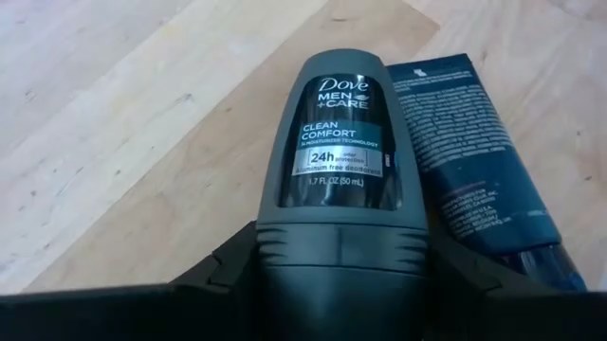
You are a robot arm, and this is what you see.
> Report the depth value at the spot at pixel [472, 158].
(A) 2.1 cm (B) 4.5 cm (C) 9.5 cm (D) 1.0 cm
C
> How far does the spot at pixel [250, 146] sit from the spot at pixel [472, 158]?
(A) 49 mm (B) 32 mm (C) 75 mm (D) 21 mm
C
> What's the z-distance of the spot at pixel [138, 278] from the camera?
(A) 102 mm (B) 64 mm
A
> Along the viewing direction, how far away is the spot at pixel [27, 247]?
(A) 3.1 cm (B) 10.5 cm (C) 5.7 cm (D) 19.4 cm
B
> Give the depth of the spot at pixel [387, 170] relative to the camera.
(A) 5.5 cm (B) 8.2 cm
B
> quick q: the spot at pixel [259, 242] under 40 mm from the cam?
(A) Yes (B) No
B
